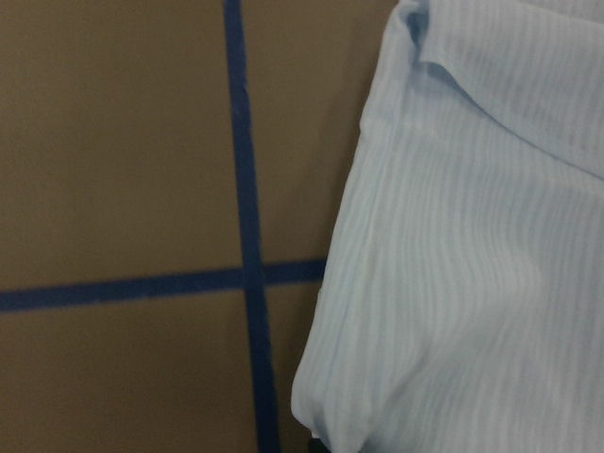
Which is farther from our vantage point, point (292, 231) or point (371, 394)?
point (292, 231)

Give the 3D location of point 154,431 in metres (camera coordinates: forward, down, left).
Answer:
(0.192, 0.089, 0.065)

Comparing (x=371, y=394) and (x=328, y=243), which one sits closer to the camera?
(x=371, y=394)

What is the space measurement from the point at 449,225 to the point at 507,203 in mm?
29

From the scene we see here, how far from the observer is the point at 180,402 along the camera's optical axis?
0.637 feet

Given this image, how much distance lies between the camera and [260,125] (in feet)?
0.736

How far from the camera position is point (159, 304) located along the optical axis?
8.05 inches

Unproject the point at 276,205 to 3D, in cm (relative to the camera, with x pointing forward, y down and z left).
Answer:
(21.2, -1.2, 1.2)

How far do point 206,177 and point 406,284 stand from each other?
0.110 metres

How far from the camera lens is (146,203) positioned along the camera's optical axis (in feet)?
0.717

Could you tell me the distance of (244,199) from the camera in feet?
0.701

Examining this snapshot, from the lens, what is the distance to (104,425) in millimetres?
194

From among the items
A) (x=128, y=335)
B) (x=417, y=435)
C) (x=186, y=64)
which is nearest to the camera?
(x=417, y=435)

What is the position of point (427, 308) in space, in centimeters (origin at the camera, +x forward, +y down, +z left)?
(18.9, 3.4, -5.4)

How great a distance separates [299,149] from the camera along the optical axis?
0.220 meters

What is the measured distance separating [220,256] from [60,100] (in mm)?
128

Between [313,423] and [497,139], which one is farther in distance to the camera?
[497,139]

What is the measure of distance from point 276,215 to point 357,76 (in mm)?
85

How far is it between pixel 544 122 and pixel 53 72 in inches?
10.22

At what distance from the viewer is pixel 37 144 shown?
9.15 inches

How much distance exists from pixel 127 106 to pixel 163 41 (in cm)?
4.2

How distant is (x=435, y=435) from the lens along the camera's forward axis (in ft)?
0.590

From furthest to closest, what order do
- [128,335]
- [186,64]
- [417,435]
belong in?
[186,64] → [128,335] → [417,435]
